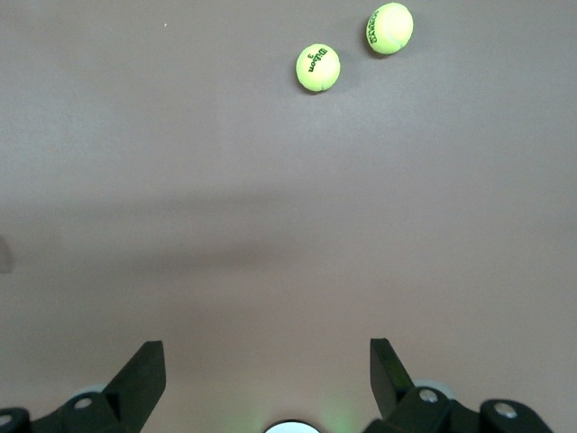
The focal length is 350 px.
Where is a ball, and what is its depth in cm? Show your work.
Location: (317, 63)
Edges: (302, 83), (334, 51)
Size in the image = √((334 - 302)² + (83 - 51)²) = 45 px
Actual size ≈ 6.5 cm
Distance = focal length · actual size / size in the image = 350 · 6.5 / 45 = 50.6 cm
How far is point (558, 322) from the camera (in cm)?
66.2
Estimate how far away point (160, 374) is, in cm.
14.7
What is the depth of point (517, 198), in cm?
61.2
